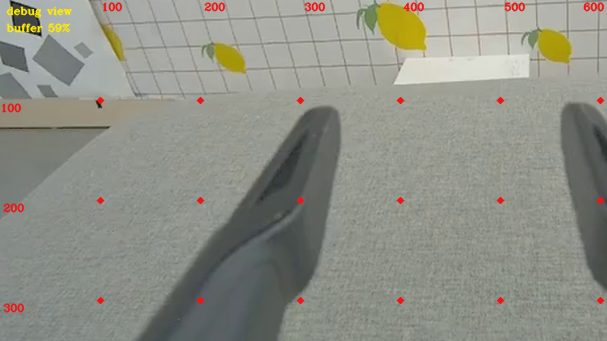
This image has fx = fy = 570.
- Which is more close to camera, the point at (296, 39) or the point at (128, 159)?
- the point at (128, 159)
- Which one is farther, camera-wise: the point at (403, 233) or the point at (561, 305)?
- the point at (403, 233)
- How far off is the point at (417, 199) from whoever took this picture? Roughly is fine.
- ~33 centimetres
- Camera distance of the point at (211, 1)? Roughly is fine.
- ~107 centimetres
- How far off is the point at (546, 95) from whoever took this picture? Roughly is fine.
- ~39 centimetres
